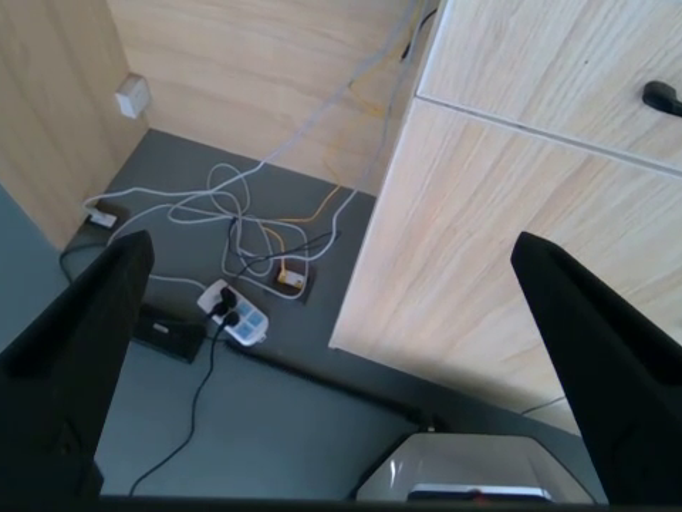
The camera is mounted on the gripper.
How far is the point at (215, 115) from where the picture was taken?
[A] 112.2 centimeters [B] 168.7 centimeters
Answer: A
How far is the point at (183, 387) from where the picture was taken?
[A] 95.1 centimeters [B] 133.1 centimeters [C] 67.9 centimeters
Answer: A
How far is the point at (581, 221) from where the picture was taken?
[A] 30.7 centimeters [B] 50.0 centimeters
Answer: B
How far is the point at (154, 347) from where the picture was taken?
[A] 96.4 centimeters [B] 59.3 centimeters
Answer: A
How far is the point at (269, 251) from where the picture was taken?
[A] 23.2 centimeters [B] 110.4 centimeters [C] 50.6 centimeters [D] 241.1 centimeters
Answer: B
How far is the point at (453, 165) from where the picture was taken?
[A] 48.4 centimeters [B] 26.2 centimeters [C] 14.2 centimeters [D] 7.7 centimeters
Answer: A
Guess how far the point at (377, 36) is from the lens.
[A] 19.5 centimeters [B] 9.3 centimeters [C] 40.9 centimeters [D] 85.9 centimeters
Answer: D
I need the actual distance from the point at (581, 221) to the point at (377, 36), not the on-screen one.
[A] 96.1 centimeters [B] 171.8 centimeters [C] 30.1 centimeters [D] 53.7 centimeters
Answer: D
